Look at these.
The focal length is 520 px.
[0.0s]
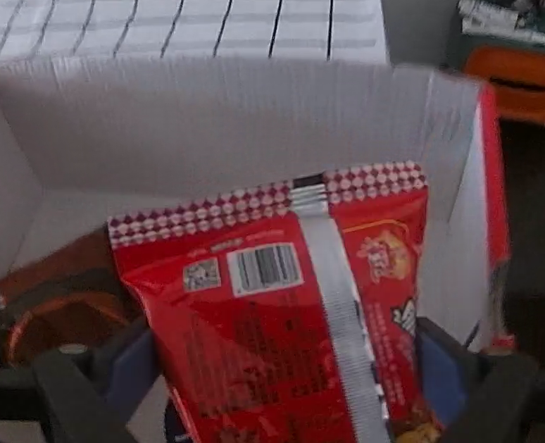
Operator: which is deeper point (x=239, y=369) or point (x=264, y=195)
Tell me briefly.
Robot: Point (x=264, y=195).
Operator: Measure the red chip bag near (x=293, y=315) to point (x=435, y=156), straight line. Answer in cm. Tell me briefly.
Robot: Straight line: 16.2 cm.
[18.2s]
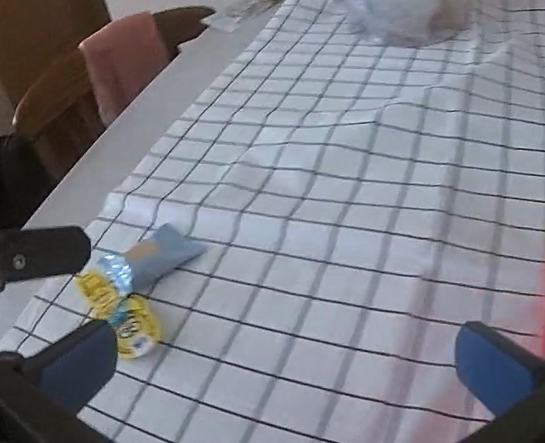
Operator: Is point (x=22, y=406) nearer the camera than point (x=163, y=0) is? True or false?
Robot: True
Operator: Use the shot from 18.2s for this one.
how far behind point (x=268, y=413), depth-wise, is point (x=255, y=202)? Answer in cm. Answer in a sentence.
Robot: I'd say 16.1 cm.
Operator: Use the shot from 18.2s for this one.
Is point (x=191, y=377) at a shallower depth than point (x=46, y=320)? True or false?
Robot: True
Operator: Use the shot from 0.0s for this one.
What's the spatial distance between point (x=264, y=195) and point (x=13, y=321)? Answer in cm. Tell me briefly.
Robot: Just about 15.6 cm.
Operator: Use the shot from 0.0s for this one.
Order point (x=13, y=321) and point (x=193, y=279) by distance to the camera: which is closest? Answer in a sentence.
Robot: That's point (x=193, y=279).
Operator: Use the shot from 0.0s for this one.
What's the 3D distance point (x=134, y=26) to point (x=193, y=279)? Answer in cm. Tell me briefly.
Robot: Just about 39.3 cm.
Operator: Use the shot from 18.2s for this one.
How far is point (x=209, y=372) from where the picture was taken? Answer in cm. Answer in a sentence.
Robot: Point (x=209, y=372) sits about 39.2 cm away.
